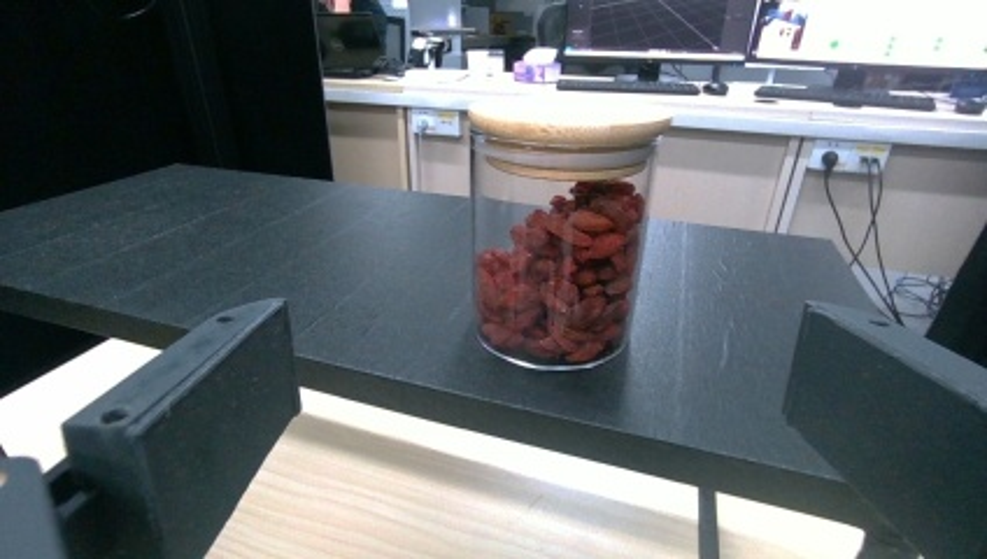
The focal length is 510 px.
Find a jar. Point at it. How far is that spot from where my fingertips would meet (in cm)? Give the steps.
Where the fingertips would meet: at (532, 308), depth ≈ 11.2 cm
Jar: at (564, 154), depth ≈ 18.0 cm
Forward = object depth − fingertip depth = 18.0 − 11.2 = 6.8 cm
Right of the fingertips ≈ 1.7 cm
Down from the fingertips ≈ -5.1 cm
Straight-line distance = √(forward² + right² + down²) = √(6.8² + 1.7² + (-5.1)²) = 8.7 cm
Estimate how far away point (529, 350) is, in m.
0.210
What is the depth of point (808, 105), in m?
1.369
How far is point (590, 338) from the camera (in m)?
0.208
